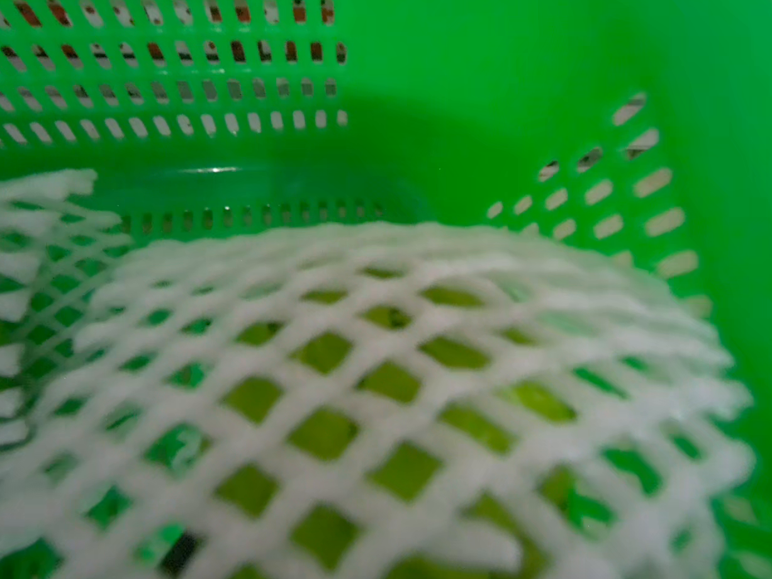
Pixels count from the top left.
Prompt: Along the line the hand is pointing, how far ahead of the fingertips does the shallow green basket at (520, 54) lie? Round it.
Response: 5 centimetres

Prompt: What vertical correction in the tool frame aligns the tool tip with the shallow green basket at (520, 54)? Round it.
Response: up 8 centimetres

Prompt: Quick one: lateral offset from the jaws to the shallow green basket at (520, 54)? Round it.
Response: right 3 centimetres

